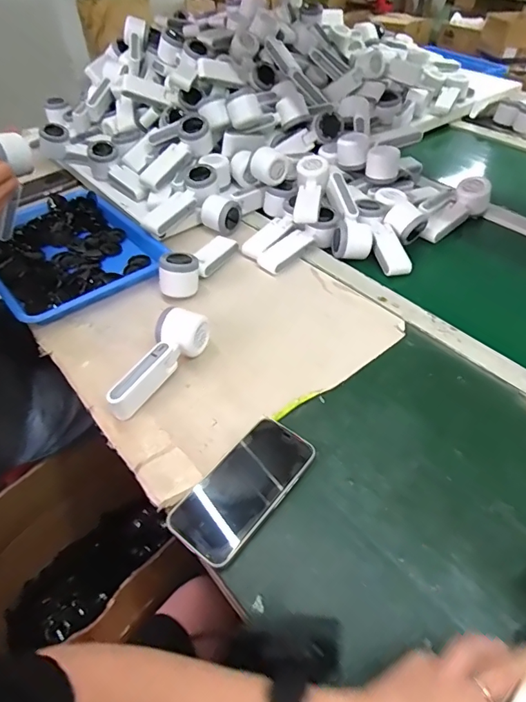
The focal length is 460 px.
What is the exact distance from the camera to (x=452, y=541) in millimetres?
440

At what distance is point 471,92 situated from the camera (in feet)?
4.03

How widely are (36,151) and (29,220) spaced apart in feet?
0.75

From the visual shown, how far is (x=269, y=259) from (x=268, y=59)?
601 millimetres

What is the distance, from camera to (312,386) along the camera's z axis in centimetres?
57.5

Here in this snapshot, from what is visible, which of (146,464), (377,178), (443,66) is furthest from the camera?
(443,66)

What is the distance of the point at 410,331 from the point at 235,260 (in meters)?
0.30

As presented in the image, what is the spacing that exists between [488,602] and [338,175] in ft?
2.21

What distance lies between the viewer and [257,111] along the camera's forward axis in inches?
35.15

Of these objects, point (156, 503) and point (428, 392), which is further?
point (428, 392)

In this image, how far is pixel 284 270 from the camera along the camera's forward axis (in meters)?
0.74

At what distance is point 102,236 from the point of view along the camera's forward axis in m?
0.83

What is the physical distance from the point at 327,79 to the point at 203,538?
1.11 m

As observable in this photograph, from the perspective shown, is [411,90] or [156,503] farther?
[411,90]

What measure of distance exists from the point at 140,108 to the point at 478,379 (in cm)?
89.7

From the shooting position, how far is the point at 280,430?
1.683ft

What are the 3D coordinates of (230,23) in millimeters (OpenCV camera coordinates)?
(-78, -780, 1093)

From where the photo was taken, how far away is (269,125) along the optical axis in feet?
3.05

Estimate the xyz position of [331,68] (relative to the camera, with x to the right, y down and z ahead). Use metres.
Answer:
(0.168, -0.697, 1.132)

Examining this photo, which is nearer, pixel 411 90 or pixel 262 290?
pixel 262 290

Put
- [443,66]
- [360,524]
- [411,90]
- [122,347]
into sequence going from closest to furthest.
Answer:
1. [360,524]
2. [122,347]
3. [411,90]
4. [443,66]

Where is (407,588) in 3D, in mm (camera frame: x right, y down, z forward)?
(129, 212, 410)

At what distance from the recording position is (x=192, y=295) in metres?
0.71
